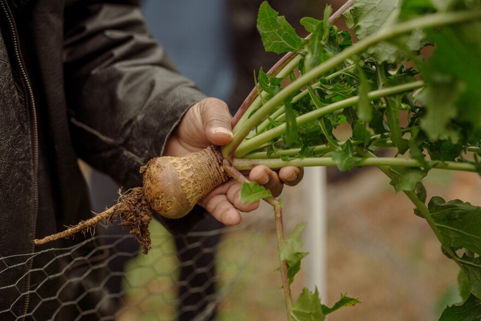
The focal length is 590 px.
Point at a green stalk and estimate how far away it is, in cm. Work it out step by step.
Pixel: (363, 162)
Edges: (232, 162), (475, 165)
Size in the image = √((475 - 232)² + (165 - 162)²) = 243 px
Actual size ≈ 18.7 cm
Depth = focal length × actual size / size in the image = 590 × 18.7 / 243 = 45.4 cm
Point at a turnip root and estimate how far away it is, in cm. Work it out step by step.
Pixel: (159, 194)
Edges: (35, 243), (222, 161)
Size in the image = √((222 - 35)² + (243 - 161)²) = 204 px
Actual size ≈ 17.6 cm
Depth = focal length × actual size / size in the image = 590 × 17.6 / 204 = 50.9 cm
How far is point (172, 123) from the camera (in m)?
0.550
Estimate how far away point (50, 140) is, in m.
0.548
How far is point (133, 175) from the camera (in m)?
0.592
